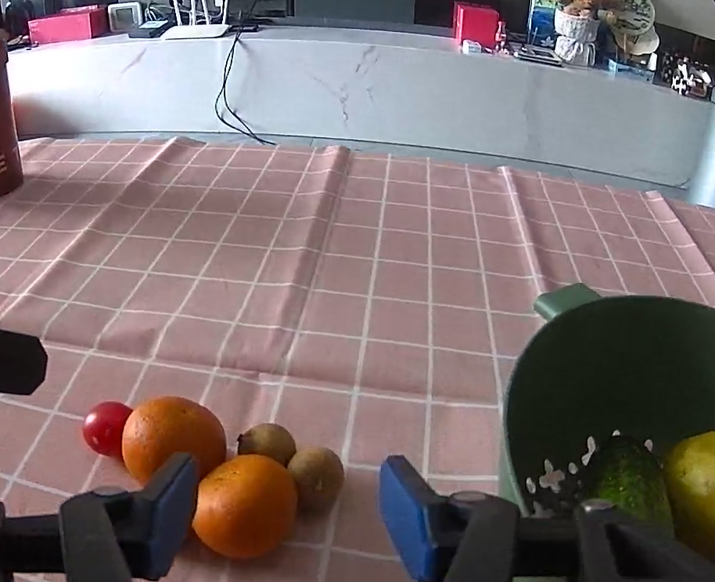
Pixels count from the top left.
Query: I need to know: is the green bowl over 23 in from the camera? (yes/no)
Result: No.
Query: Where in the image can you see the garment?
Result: I can't tell, because I don't see any garment.
